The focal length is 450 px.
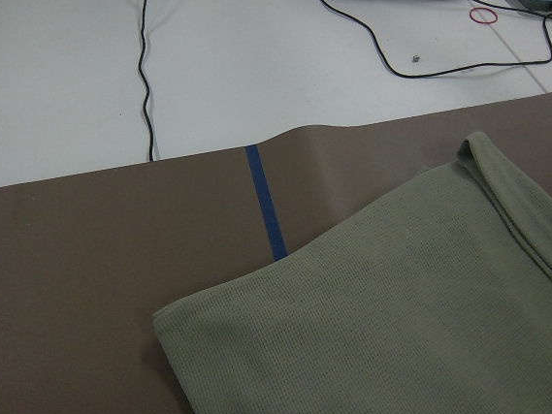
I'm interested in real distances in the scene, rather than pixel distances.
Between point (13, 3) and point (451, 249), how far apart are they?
74.7cm

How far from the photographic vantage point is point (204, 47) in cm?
64.8

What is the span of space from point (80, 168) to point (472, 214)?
41.6 centimetres

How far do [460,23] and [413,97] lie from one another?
0.189m

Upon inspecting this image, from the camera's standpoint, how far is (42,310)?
309 mm

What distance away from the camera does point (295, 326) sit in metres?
0.299

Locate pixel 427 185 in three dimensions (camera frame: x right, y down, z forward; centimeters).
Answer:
(12.3, -1.7, 36.7)

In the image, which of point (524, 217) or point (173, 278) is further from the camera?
point (524, 217)

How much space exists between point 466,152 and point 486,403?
0.206 meters

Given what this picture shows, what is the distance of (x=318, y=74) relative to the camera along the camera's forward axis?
0.613 m

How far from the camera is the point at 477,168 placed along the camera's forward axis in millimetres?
374

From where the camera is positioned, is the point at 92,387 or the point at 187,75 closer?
the point at 92,387

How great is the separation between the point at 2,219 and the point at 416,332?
319 millimetres

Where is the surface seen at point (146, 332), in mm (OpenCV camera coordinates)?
(-86, 83, 299)

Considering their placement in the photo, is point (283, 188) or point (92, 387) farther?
point (283, 188)

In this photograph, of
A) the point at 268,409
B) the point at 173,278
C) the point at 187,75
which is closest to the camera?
the point at 268,409

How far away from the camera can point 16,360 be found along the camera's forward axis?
289 millimetres

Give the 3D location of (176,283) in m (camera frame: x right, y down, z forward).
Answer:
(-0.071, 0.054, 0.319)

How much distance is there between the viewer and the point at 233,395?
27.5 cm

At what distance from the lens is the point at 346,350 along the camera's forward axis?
28.9 cm

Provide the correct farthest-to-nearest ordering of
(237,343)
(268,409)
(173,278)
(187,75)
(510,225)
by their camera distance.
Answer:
1. (187,75)
2. (510,225)
3. (173,278)
4. (237,343)
5. (268,409)

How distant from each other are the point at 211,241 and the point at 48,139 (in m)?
0.322

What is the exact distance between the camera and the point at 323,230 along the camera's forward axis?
343 millimetres
